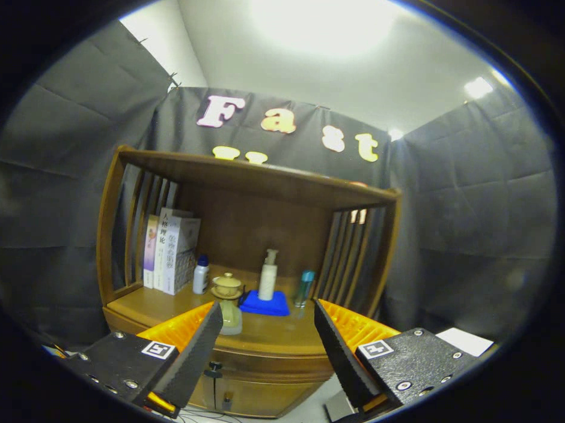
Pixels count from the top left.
Operator: Let me know the depth of point x=315, y=360.
[a] 27.5 cm
[b] 47.9 cm
Robot: a
Operator: Would point x=282, y=191 be more than 20 cm from the camera in this shot?
[a] No
[b] Yes
Robot: b
Operator: What is the depth value of point x=393, y=314?
[a] 84.2 cm
[b] 50.7 cm
Robot: a
Operator: From where the camera stands, is point x=227, y=242 or point x=263, y=142 closer?
[a] point x=263, y=142
[b] point x=227, y=242
Robot: b
